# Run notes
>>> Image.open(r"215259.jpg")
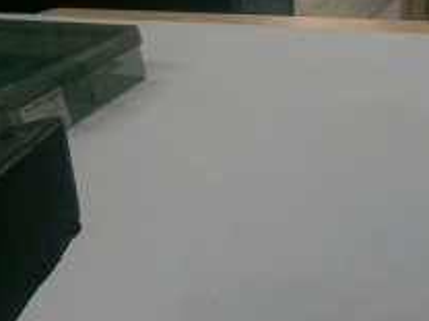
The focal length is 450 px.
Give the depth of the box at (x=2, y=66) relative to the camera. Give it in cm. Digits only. 34.9
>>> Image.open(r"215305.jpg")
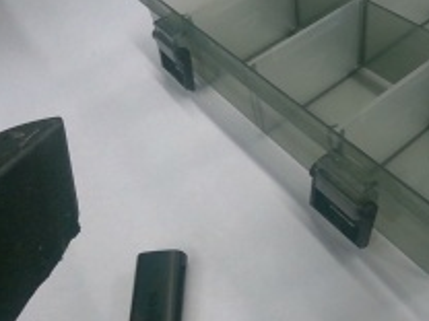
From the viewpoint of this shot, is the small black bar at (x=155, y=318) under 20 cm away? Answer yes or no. Yes
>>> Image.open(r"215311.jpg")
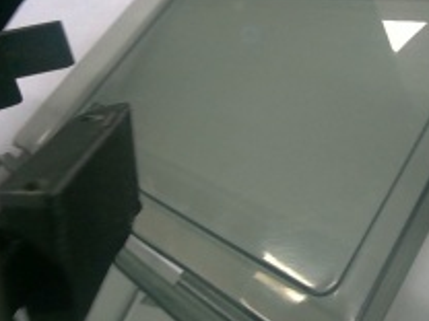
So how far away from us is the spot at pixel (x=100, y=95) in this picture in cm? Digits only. 25.3
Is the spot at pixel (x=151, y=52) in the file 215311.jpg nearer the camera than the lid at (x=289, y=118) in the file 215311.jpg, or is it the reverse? lid at (x=289, y=118) in the file 215311.jpg
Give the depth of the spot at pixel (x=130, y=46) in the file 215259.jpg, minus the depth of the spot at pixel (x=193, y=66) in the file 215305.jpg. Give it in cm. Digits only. 15.0
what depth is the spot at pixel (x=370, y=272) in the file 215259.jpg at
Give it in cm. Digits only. 18.0
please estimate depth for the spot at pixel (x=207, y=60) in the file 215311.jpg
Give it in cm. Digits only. 21.1
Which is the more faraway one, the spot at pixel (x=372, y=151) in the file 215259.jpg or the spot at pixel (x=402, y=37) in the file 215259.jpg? spot at pixel (x=402, y=37) in the file 215259.jpg
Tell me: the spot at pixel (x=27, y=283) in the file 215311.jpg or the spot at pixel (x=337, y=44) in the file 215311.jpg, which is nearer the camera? spot at pixel (x=27, y=283) in the file 215311.jpg
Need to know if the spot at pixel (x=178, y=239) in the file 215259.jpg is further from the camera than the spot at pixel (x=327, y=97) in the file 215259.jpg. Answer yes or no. No
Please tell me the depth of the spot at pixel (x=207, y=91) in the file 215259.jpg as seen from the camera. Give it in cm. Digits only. 36.1
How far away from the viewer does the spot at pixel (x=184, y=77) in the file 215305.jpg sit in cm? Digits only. 22.3
